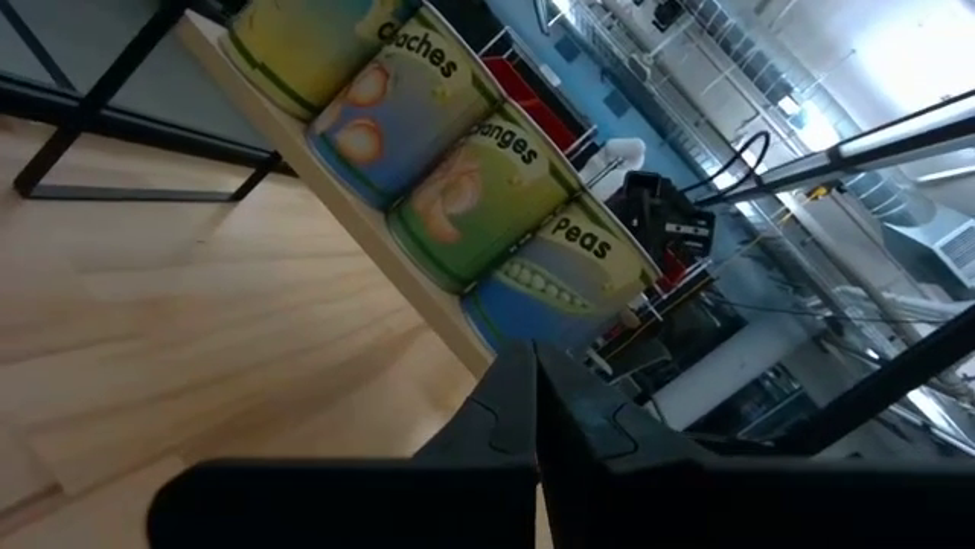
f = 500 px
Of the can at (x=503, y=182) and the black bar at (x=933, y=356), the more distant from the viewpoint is the black bar.
